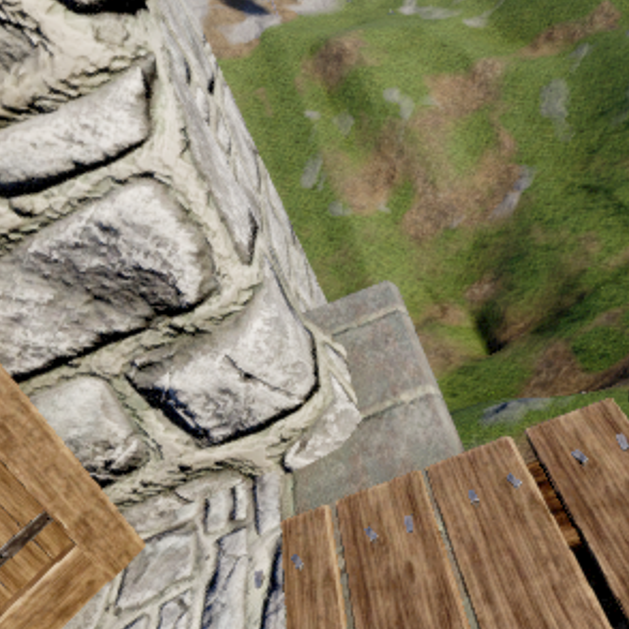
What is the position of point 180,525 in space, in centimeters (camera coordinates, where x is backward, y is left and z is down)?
(-208, 39, 63)

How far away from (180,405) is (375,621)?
0.77 meters

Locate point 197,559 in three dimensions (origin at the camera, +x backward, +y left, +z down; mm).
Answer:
(-1939, 317, 680)

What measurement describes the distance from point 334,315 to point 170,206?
1.21m

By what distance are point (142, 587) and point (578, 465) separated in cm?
122

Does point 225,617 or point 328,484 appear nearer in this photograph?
point 225,617

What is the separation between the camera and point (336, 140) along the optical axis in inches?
2123

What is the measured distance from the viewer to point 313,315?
2828 millimetres

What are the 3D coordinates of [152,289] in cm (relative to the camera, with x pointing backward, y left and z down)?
(-175, 40, -6)

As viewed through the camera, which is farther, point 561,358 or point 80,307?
point 561,358

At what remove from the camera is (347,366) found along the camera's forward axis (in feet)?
7.95

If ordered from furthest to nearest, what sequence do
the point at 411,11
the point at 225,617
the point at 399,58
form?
the point at 411,11
the point at 399,58
the point at 225,617

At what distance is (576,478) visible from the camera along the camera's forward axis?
166cm

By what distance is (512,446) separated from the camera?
182cm

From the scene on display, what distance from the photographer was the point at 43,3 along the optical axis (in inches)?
56.0

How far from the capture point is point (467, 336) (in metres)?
41.6

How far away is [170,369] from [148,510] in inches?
21.1

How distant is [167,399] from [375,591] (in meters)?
0.75

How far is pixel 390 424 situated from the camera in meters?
2.11

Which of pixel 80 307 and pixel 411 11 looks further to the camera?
pixel 411 11

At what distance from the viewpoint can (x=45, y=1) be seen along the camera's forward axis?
1.42 m

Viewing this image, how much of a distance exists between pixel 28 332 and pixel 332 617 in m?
1.03

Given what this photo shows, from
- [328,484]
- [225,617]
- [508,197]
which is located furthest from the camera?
[508,197]
